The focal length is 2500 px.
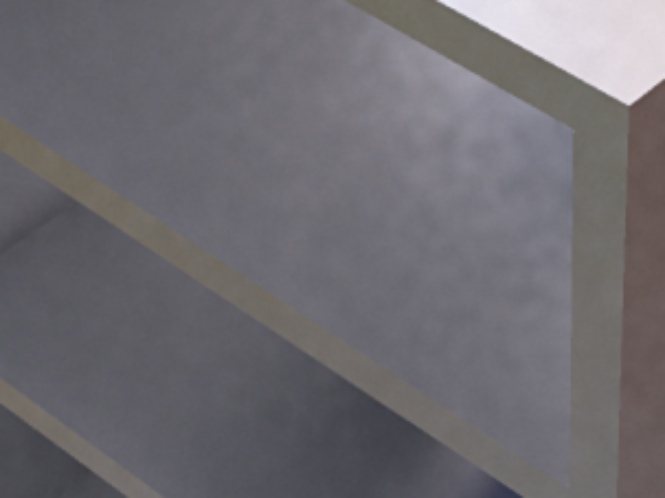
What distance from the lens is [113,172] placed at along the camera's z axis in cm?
70.1

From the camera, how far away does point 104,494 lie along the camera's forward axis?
961mm

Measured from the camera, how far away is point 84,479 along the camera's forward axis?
96.8cm

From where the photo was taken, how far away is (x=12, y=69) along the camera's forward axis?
0.736 m

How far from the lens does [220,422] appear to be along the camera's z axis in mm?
807

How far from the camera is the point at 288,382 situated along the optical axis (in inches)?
32.21

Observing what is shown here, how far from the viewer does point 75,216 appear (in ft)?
2.896

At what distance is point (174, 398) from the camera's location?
2.678 feet
